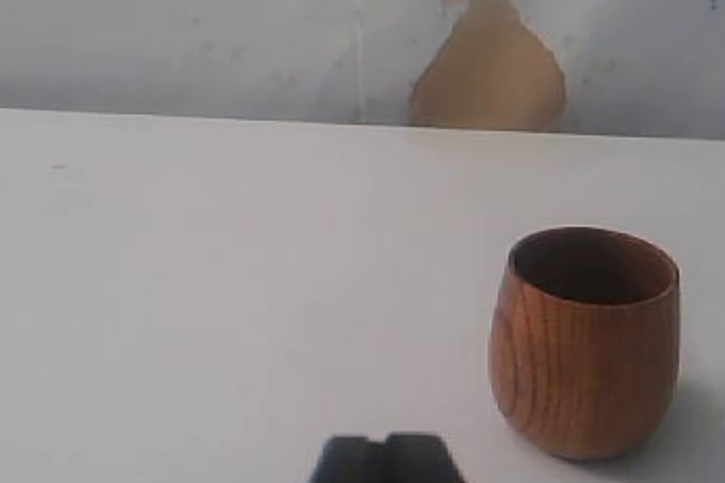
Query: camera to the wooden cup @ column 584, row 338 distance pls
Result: 38cm
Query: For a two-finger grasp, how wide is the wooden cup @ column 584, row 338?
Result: 7cm
